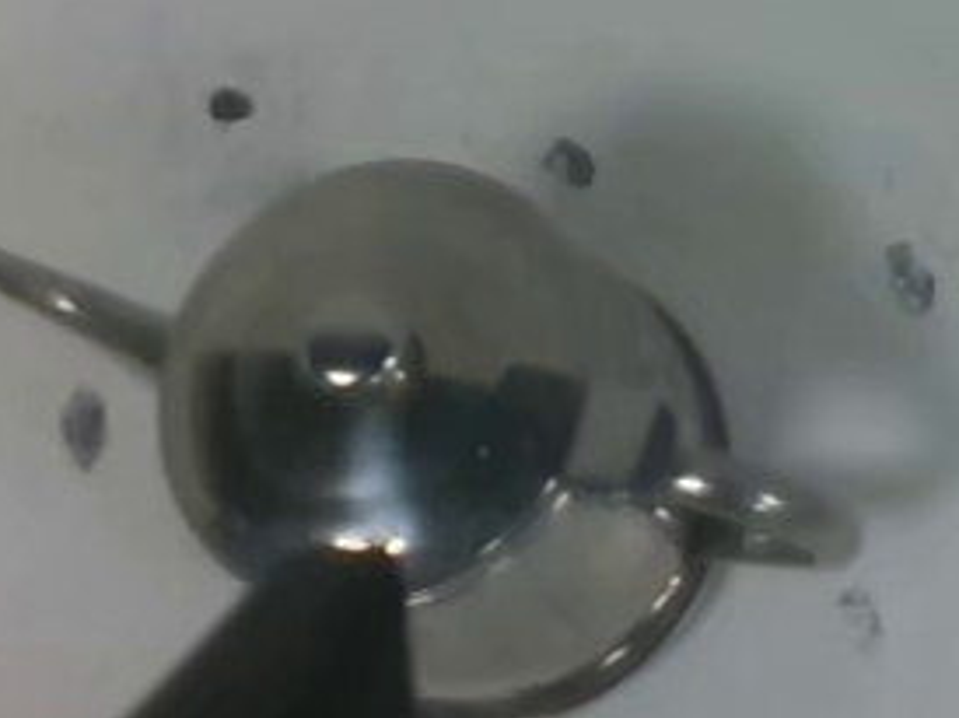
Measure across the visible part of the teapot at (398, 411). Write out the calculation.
Actual size ≈ 7.2 cm
Endpoints: (227, 568), (579, 247)
Apparent size = √((579 - 227)² + (568 - 247)²) = 476 px
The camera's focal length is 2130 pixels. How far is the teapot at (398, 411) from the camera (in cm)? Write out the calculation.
Depth = focal length × actual size / apparent size = 2130 × 7.2 / 476 = 32.2 cm
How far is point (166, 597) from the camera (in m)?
0.419
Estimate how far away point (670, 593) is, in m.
0.388
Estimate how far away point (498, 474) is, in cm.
32.5
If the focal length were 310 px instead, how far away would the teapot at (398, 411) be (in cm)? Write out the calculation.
Depth = focal length × actual size / apparent size = 310 × 7.2 / 476 = 4.7 cm
